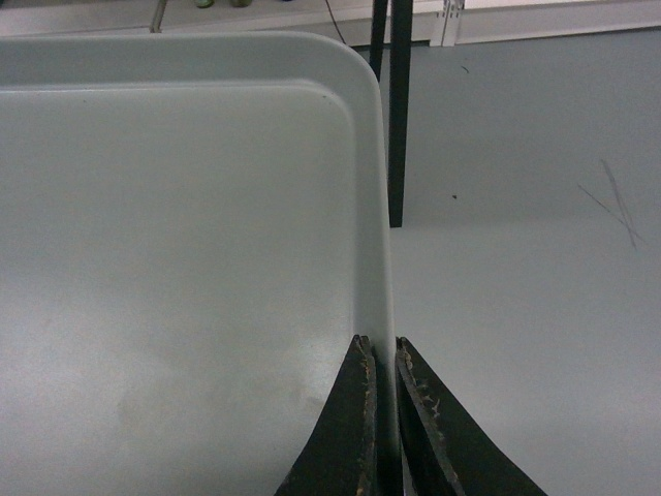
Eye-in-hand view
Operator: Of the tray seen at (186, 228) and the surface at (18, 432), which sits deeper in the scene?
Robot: The farther one is the tray seen at (186, 228).
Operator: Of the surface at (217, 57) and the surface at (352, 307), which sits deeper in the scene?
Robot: The farther one is the surface at (217, 57).
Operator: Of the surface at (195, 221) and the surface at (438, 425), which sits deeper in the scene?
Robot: The farther one is the surface at (195, 221).
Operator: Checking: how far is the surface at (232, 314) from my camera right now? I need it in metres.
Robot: About 0.112 m.
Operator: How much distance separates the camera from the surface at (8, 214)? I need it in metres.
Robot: It's 0.126 m away.
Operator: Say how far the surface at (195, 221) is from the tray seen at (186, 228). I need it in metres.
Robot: Roughly 0.004 m in a straight line.
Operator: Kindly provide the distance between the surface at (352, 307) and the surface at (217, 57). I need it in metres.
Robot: 0.103 m
